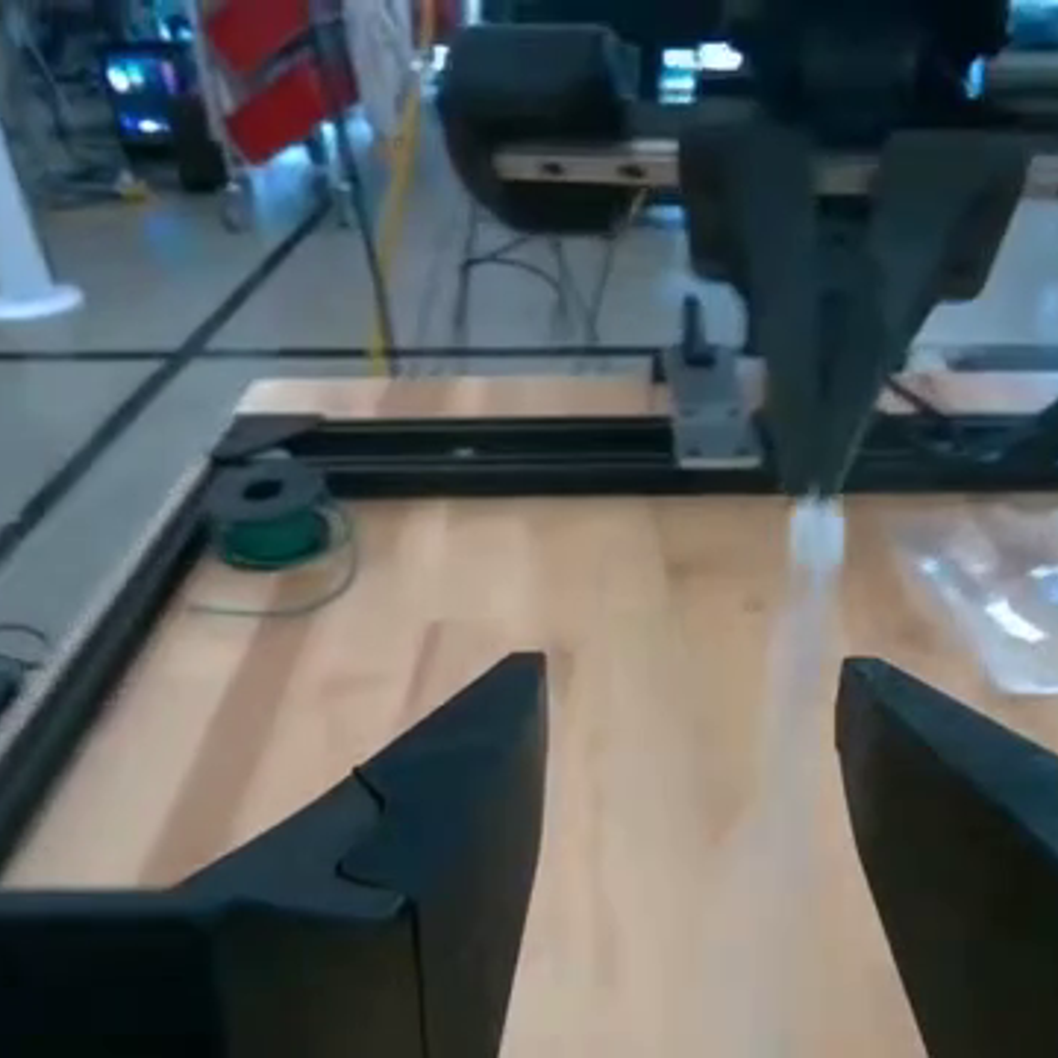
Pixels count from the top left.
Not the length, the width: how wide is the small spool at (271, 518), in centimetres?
My estimate is 6.0 cm.
